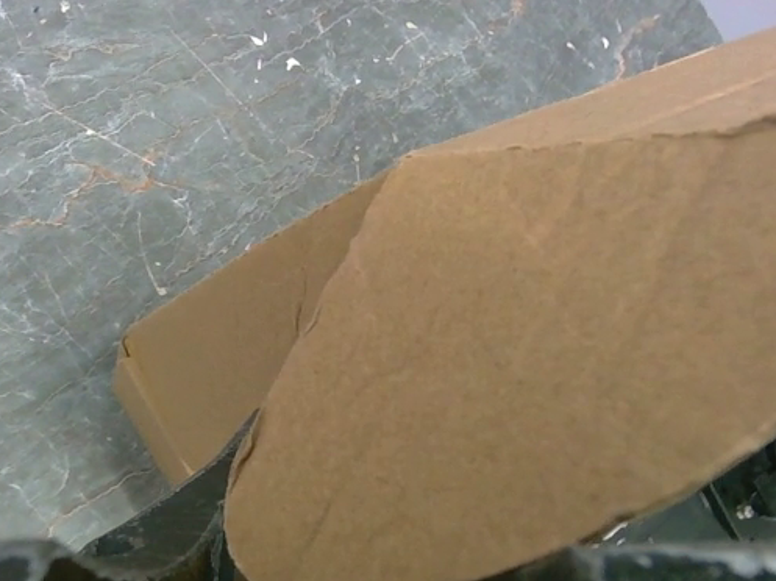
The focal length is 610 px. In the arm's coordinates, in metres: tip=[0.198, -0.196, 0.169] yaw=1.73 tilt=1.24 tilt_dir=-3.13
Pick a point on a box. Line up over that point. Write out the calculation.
Box: pixel (200, 360)
Where the gripper would land: (313, 421)
Gap right in the picture ≈ -0.017 m
Gap up in the picture ≈ 0.029 m
Picture right, in the arm's axes = (cos(yaw), sin(yaw)) = (cos(1.73), sin(1.73)) = (-0.159, 0.987)
Picture up, in the arm's axes = (-sin(yaw), cos(yaw)) = (-0.987, -0.159)
Move = gap right × picture right + gap up × picture up = -0.017 × (-0.159, 0.987) + 0.029 × (-0.987, -0.159) = (-0.026, -0.021) m
New position = tip + move = (0.198, -0.196) + (-0.026, -0.021) = (0.172, -0.217) m
Length of the move = √((-0.026)² + (-0.021)²) = 0.033 m
Already lined up (within 0.02 m)? 0.033 ≥ 0.02, so no
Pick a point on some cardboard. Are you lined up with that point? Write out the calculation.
Cardboard: pixel (558, 328)
Where the gripper would land: (313, 421)
Gap right in the picture ≈ -0.011 m (measured in the arm's xy plane; from this camera angle, the point appears right of the landing spot)
Gap up in the picture ≈ -0.009 m (measured in the arm's xy plane; from this camera angle, the point appears above the landing spot)
Picture right, in the arm's axes = (cos(yaw), sin(yaw)) = (cos(1.73), sin(1.73)) = (-0.159, 0.987)
Picture up, in the arm's axes = (-sin(yaw), cos(yaw)) = (-0.987, -0.159)
Move = gap right × picture right + gap up × picture up = -0.011 × (-0.159, 0.987) + (-0.009) × (-0.987, -0.159) = (0.011, -0.009) m
New position = tip + move = (0.198, -0.196) + (0.011, -0.009) = (0.209, -0.205) m
Length of the move = √(0.011² + (-0.009)²) = 0.014 m
Lined up (within 0.02 m)? 0.014 < 0.02, so yes
